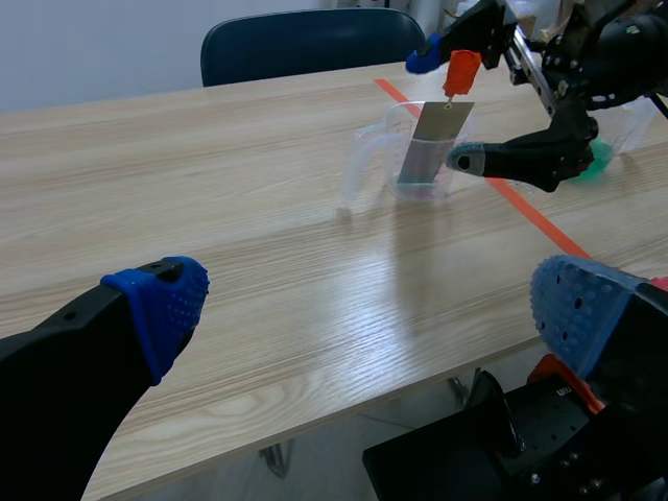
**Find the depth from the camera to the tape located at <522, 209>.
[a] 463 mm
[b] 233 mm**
[a] 463 mm

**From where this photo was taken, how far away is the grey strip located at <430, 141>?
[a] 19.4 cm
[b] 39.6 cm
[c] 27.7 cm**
[b] 39.6 cm

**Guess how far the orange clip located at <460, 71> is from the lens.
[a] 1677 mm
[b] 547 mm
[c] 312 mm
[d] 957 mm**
[c] 312 mm

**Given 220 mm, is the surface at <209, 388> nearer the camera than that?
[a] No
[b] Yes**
[a] No

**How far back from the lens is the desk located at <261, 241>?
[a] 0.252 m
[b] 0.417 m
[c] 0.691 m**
[b] 0.417 m

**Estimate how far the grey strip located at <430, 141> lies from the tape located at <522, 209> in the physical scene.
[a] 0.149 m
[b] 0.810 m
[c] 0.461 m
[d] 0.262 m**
[a] 0.149 m

